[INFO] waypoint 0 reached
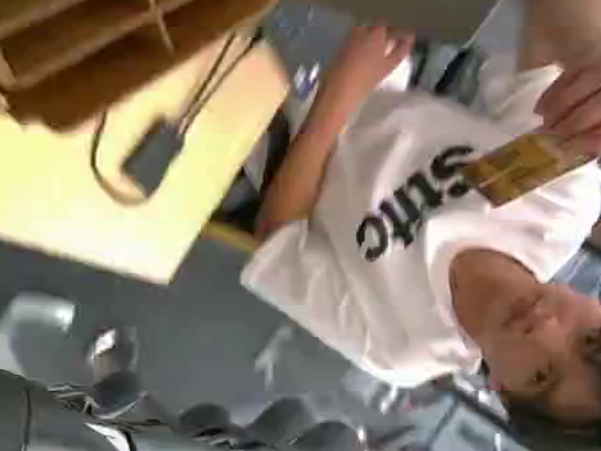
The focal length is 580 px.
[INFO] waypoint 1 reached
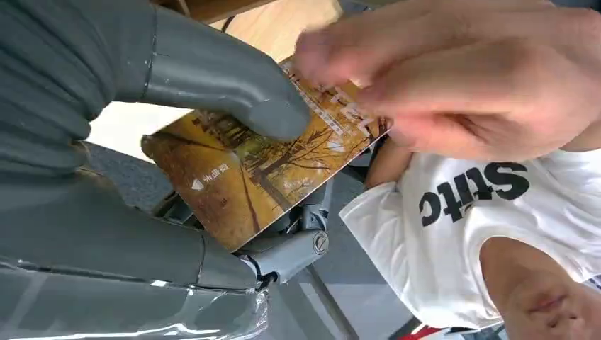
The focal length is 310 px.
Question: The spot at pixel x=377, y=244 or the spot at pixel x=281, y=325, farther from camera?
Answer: The spot at pixel x=281, y=325, by depth.

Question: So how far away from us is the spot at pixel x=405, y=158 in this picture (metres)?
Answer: Maybe 0.691 m.

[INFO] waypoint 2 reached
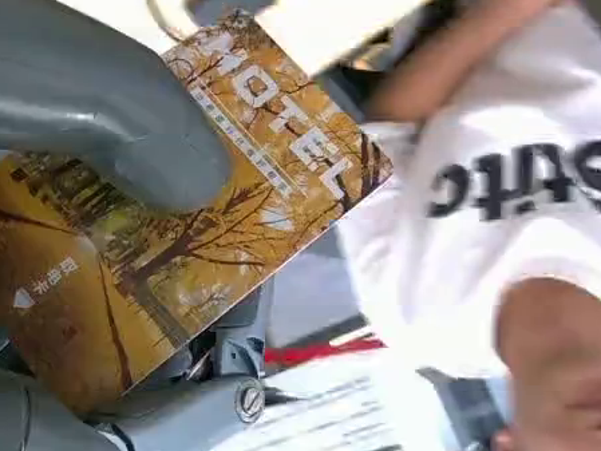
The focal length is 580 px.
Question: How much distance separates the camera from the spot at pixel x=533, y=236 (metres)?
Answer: The camera is 0.665 m from the spot at pixel x=533, y=236.

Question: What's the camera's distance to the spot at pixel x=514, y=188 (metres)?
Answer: Looks like 0.693 m.

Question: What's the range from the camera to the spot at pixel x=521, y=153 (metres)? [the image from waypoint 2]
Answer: About 0.701 m.

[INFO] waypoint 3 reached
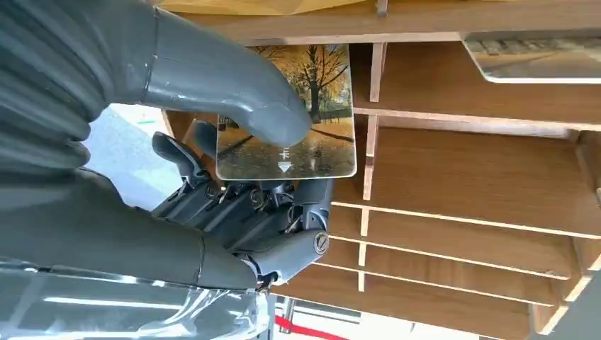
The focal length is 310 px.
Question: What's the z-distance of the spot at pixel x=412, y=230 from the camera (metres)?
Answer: Roughly 0.194 m.

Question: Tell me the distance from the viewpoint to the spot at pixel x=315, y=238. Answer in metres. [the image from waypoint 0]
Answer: The depth is 0.932 m.

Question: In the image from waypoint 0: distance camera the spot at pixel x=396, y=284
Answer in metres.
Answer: It's 0.859 m away.

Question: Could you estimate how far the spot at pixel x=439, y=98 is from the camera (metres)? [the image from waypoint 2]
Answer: I'd estimate 0.774 m.

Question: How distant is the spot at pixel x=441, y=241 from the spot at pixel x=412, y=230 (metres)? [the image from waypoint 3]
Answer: About 0.018 m apart.

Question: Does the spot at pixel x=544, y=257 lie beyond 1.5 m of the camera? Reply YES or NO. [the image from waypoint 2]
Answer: NO

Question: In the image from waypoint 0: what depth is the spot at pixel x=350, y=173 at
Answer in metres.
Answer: 0.915 m from the camera.

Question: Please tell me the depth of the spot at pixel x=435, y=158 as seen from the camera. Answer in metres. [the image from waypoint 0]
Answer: Around 0.873 m.

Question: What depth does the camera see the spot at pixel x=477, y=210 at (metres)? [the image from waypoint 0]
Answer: I'd estimate 0.837 m.

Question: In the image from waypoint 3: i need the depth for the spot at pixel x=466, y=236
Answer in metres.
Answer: Roughly 0.187 m.

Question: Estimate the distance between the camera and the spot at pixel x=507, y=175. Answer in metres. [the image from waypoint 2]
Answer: About 0.698 m.

